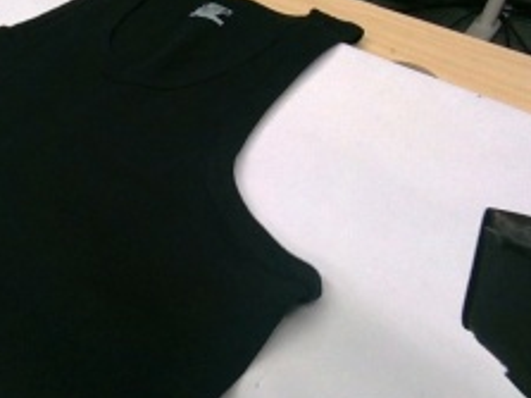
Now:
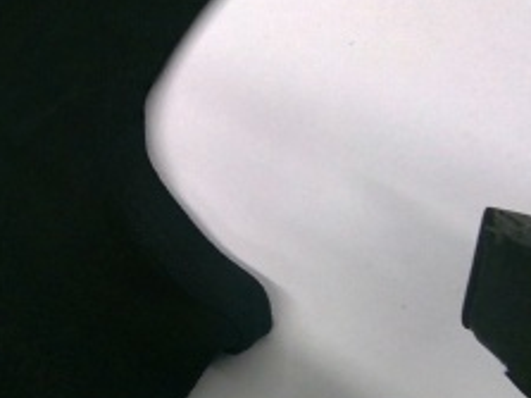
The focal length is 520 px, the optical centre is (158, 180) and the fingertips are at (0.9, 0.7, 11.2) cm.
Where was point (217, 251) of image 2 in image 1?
[286, 251]
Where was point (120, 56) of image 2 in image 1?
[215, 135]
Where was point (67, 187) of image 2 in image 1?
[187, 209]
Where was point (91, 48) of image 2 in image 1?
[195, 128]
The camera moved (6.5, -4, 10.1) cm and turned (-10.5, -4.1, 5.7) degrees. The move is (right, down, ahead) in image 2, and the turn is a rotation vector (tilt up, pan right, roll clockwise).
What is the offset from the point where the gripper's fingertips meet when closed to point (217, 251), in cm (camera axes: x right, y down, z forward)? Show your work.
Match in image 1: (286, 251)
Lens distortion: small
Without the rotation = (286, 251) rotated by (10.5, 4.1, -5.7) degrees = (327, 141)
Shift in x = 327 − 217 = 110 px
Pixels from centre = 327 − 158 = 169 px
Depth = (focal length × move right − pixels from centre × move ahead) ÷ shift = (520 × 6.5 − 169 × 10.1) ÷ 110 = (3380 − 1706.9) ÷ 110 = 1673.1 ÷ 110 = 15.2 cm
Right of the camera = (x − centre x) × depth ÷ focal length = (217 − 158) × 15.2 ÷ 520 = 1.7 cm
Down from the camera = (y − centre y) × depth ÷ focal length = (251 − 180) × 15.2 ÷ 520 = 2.1 cm
Offset = (right, down, depth) − fingertips = (1.7, 2.1, 15.2) − (0.9, 0.7, 11.2) = (0.8, 1.4, 4.0) cm
Would closing now pinch that exact spot? no
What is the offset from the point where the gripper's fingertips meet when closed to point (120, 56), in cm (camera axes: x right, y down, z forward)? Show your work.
Match in image 1: (215, 135)
Lens distortion: small
Without the rotation = (215, 135) rotated by (10.5, 4.1, -5.7) degrees = (246, 28)
Shift in x = 246 − 120 = 126 px
Pixels from centre = 246 − 158 = 88 px
Depth = (focal length × move right − pixels from centre × move ahead) ÷ shift = (520 × 6.5 − 88 × 10.1) ÷ 126 = (3380 − 888.8) ÷ 126 = 2491.2 ÷ 126 = 19.8 cm
Right of the camera = (x − centre x) × depth ÷ focal length = (120 − 158) × 19.8 ÷ 520 = -1.4 cm
Down from the camera = (y − centre y) × depth ÷ focal length = (56 − 180) × 19.8 ÷ 520 = -4.7 cm
Offset = (right, down, depth) − fingertips = (-1.4, -4.7, 19.8) − (0.9, 0.7, 11.2) = (-2.3, -5.4, 8.6) cm
Would closing now pinch that exact spot? no
